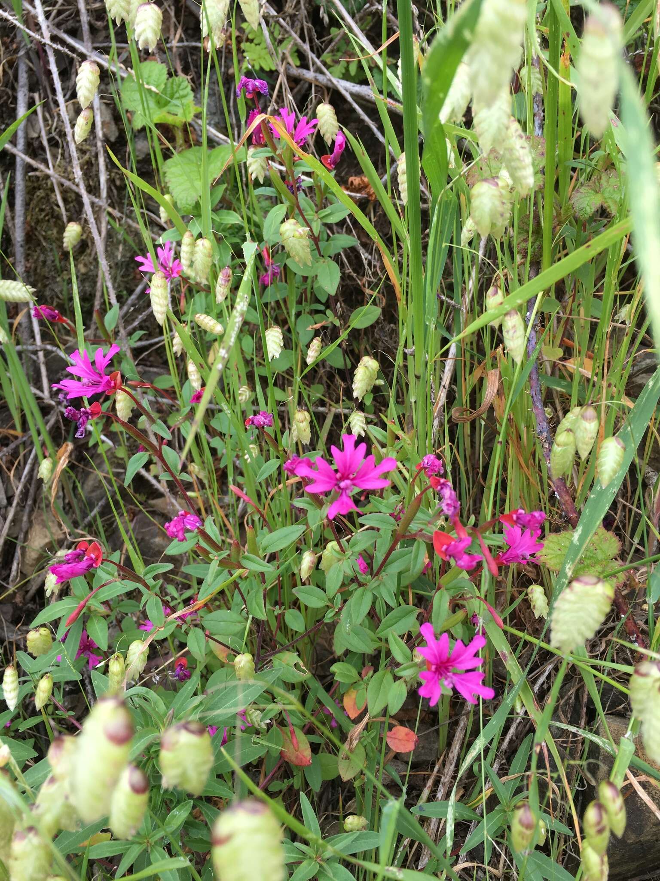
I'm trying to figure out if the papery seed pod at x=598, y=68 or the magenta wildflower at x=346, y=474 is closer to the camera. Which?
the papery seed pod
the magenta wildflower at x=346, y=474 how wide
around 0.9in
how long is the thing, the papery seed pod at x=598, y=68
around 0.8in
